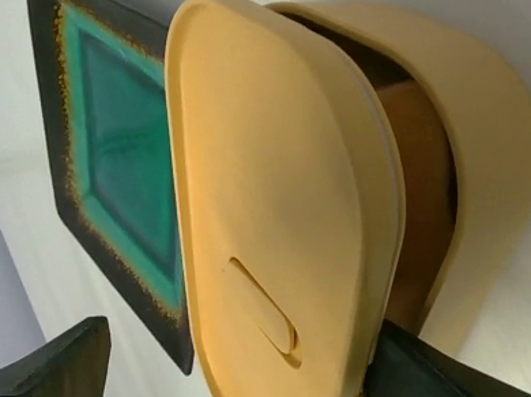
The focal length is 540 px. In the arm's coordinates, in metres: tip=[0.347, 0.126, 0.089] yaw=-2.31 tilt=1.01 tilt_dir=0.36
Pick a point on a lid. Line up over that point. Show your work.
Lid: at (286, 165)
Going straight down, the gripper lands at: (280, 311)
Offset right in the image ≈ 0.005 m
Offset up in the image ≈ 0.046 m
Image right, in the arm's axes = (cos(yaw), sin(yaw)) = (cos(-2.31), sin(-2.31)) = (-0.674, -0.739)
Image up, in the arm's axes = (-sin(yaw), cos(yaw)) = (0.739, -0.674)
Move = offset right × image right + offset up × image up = 0.005 × (-0.674, -0.739) + 0.046 × (0.739, -0.674) = (0.031, -0.035) m
New position = tip + move = (0.347, 0.126) + (0.031, -0.035) = (0.378, 0.091) m
Distance to move = √(0.031² + (-0.035)²) = 0.047 m
Lined up before the move (within 0.02 m)? 0.047 ≥ 0.02, so no
